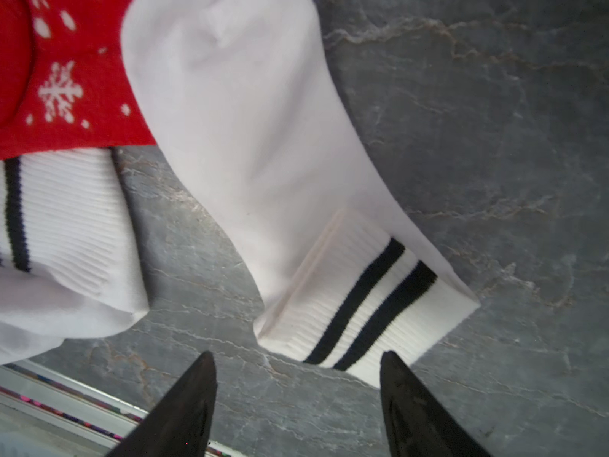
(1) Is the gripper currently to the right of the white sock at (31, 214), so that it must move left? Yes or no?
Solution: Yes
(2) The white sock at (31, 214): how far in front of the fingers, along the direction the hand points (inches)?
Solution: 2.0
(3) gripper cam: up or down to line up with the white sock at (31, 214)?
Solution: up
